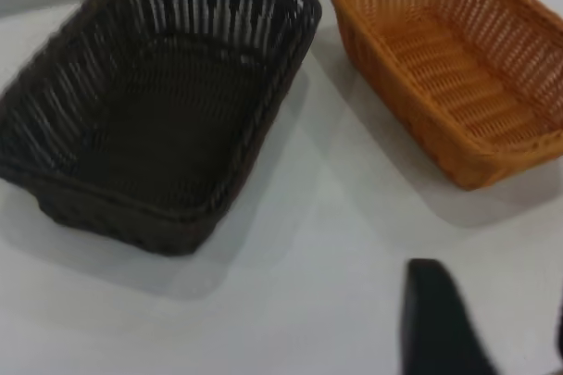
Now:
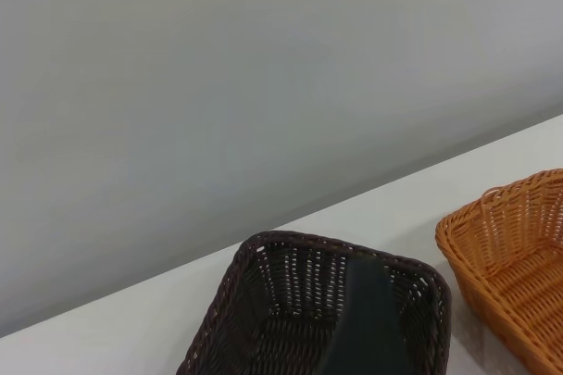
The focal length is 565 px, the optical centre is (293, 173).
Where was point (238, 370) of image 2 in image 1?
[120, 73]
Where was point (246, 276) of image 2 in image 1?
out of view
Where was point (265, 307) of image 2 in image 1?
[154, 32]
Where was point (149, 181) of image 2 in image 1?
out of view
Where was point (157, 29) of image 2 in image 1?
out of view
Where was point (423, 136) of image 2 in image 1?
out of view
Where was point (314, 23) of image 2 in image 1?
out of view
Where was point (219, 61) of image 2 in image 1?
out of view
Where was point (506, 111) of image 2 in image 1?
out of view
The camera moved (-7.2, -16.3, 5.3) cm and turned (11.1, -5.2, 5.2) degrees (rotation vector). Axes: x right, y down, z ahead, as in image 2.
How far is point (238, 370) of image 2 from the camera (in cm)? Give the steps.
In image 1: (120, 73)
Lens distortion: small
With the camera's turn undone = (120, 73) rotated by (-11.1, 5.2, -5.2) degrees = (173, 198)
Shift in y = 198 − 370 = -172 px
Pixels from centre = 198 − 173 = 25 px
Depth = (focal length × move down − pixels from centre × move ahead) ÷ shift = (565 × (-16.3) − 25 × 5.3) ÷ (-172) = (-9209.5 − 132.5) ÷ (-172) = -9342 ÷ (-172) = 54.3 cm
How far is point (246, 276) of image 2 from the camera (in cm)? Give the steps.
In image 1: out of view, so can't triangulate
Estimated depth ≈ 55.4 cm
